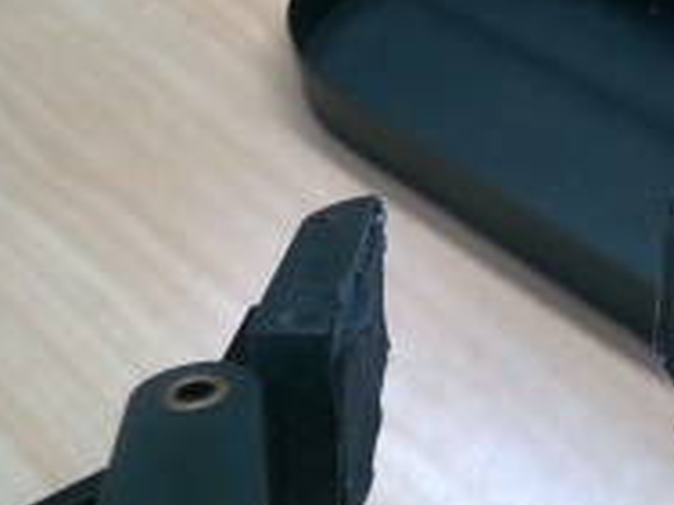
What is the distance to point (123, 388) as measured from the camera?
25.2 centimetres

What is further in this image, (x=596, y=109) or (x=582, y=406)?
(x=596, y=109)

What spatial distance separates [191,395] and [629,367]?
0.616 feet

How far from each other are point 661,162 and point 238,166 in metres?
0.16

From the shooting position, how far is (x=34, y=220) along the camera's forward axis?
0.993ft

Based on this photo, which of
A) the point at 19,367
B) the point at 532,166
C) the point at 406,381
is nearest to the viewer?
the point at 406,381

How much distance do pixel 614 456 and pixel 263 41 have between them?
23.6 centimetres

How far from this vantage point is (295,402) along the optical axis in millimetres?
76

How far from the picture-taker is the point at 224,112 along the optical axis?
0.33m

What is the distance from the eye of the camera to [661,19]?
0.32 metres

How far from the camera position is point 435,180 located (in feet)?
0.88

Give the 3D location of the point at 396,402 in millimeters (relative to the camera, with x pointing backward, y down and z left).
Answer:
(-234, 44, -18)

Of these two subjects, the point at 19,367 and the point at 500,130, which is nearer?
the point at 19,367

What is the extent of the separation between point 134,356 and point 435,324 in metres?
0.10

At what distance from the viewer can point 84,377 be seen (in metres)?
0.26

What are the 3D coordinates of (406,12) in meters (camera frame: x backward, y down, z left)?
(-0.352, -0.110, -0.033)

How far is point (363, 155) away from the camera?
0.30 meters
